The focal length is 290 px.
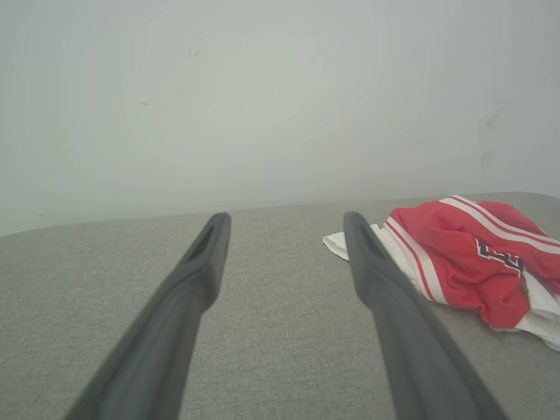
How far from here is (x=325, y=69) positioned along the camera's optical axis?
1.936ft

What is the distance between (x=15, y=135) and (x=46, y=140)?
2.24 inches

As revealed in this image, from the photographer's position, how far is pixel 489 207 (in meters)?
0.286

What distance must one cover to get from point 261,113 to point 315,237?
337 mm

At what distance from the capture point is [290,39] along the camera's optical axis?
55.7 cm

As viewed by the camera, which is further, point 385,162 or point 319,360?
point 385,162

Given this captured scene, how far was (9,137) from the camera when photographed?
0.564m

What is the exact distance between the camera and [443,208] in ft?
0.972

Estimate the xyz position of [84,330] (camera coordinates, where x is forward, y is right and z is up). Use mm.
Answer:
(268, -179, -110)

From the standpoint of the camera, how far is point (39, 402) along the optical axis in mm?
212

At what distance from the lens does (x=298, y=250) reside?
0.369 metres

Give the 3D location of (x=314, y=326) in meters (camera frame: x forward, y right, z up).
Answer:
(0.265, 0.032, -0.108)

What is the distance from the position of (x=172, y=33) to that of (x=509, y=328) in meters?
0.665

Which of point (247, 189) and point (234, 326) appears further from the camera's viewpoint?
point (247, 189)

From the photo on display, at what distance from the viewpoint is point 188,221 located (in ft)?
1.535

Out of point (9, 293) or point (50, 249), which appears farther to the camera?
point (50, 249)

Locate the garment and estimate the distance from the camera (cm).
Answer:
[485, 262], 25.3 cm

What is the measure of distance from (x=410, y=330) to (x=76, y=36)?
2.254 feet
